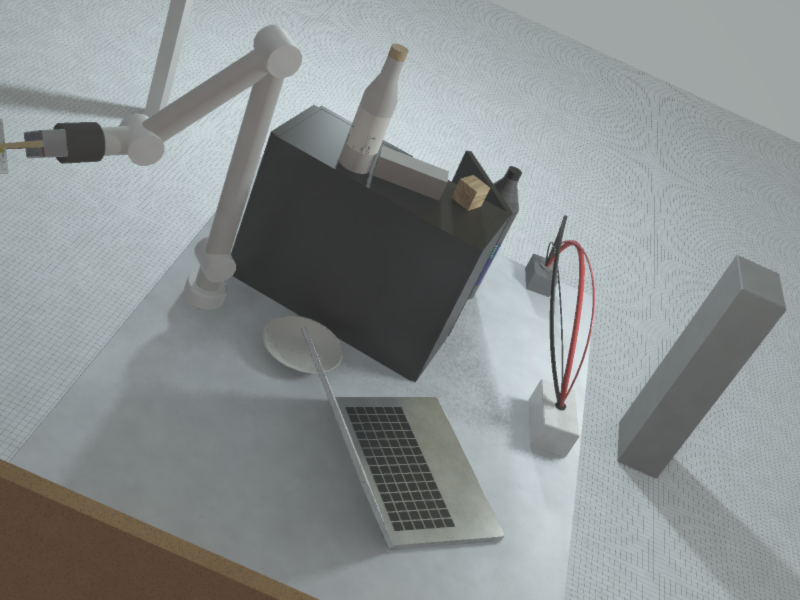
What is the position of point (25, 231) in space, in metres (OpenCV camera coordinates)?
(-1.097, -0.201, 2.873)

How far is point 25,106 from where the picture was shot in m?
3.371

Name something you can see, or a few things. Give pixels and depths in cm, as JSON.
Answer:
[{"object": "plate", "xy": [294, 346], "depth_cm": 180.1}, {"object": "cube", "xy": [470, 192], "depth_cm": 174.9}]

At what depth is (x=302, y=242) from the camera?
180.2 cm

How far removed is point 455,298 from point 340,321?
24.4 centimetres

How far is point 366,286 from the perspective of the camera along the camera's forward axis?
179.2cm

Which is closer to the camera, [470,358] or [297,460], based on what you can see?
[297,460]

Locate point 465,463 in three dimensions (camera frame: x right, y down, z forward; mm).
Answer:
(114, 286, 1712)

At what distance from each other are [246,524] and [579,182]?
3.353 metres

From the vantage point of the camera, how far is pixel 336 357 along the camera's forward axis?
5.892ft

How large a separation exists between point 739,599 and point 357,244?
5.646 ft

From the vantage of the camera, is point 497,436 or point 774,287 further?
point 774,287

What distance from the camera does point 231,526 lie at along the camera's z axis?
56.88 inches

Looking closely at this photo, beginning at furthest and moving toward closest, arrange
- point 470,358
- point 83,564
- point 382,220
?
1. point 470,358
2. point 382,220
3. point 83,564

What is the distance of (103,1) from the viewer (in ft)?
13.760

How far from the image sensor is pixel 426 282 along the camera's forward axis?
68.45 inches

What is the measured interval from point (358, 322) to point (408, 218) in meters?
0.249

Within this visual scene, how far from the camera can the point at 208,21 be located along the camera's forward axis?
4.416m
